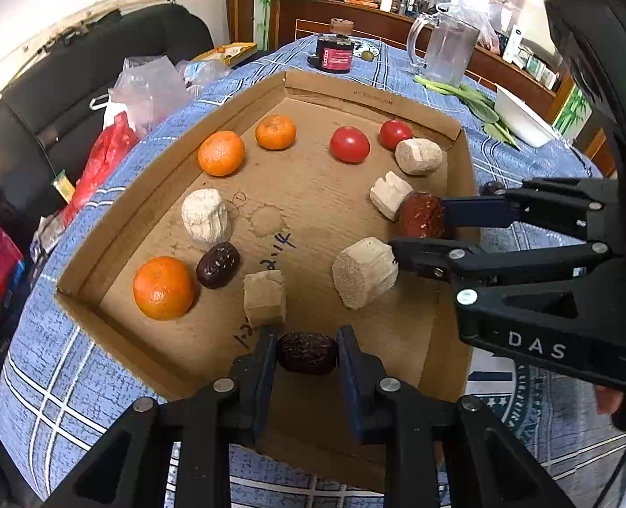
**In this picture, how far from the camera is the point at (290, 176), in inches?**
About 7.8 inches

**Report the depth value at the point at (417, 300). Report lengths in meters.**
About 0.155 meters

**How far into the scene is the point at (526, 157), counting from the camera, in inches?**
About 10.6 inches

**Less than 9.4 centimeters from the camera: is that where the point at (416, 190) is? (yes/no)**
No

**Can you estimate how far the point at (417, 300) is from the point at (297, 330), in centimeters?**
About 7.5 centimeters

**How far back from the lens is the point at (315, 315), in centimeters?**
About 14.2 centimeters

